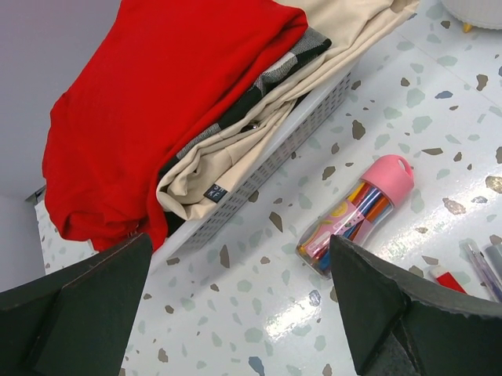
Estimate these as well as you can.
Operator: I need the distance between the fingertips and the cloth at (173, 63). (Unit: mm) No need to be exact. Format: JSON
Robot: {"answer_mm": 178}
